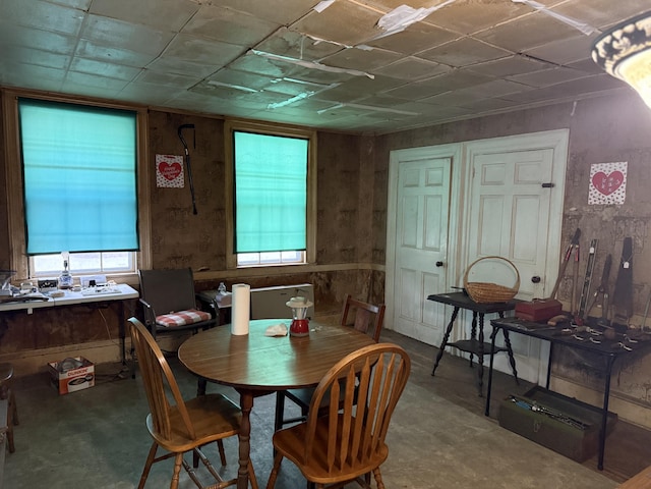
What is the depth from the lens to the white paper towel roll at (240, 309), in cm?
251.0
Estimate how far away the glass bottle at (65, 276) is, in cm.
368.9
